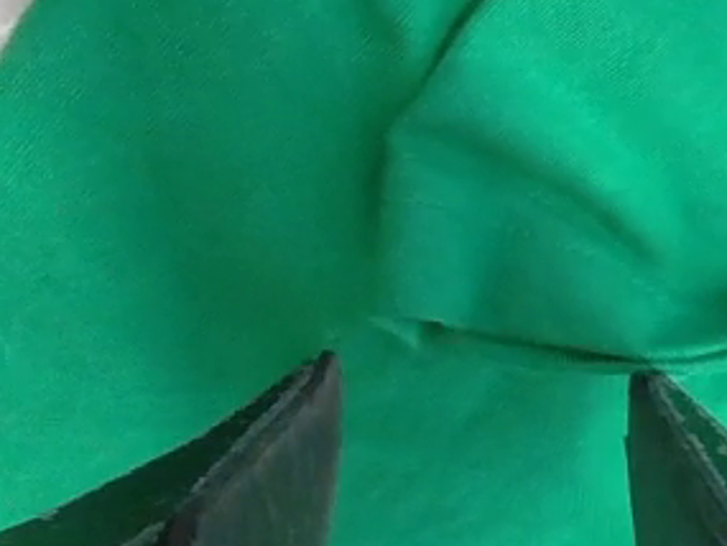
Is the point at (358,215) more than 7 centimetres from where the picture was taken?
A) Yes B) No
A)
what depth is the point at (230,389) at
A) 25.1 centimetres B) 40.8 centimetres C) 9.5 centimetres D) 15.4 centimetres
D)
Measure how far the point at (587,264) and the point at (82,225) are from each other.
A) 14.3 centimetres B) 7.4 centimetres C) 2.0 centimetres D) 3.9 centimetres
B)
In three-dimensional space, how far apart are the point at (230,389) and the point at (562,516)?
A) 13.7 centimetres B) 1.6 centimetres C) 3.3 centimetres D) 6.7 centimetres
D)
Please report the distance between the lens and the point at (587,264).
A) 5.0 centimetres B) 27.6 centimetres C) 15.6 centimetres D) 8.8 centimetres
C)
What distance separates the point at (358,215) from the point at (554,195)?
A) 13.0 centimetres B) 3.0 centimetres C) 6.2 centimetres D) 1.4 centimetres
B)
At what distance from the camera does the point at (82,225) appear?
A) 28.2 centimetres B) 13.8 centimetres
B)
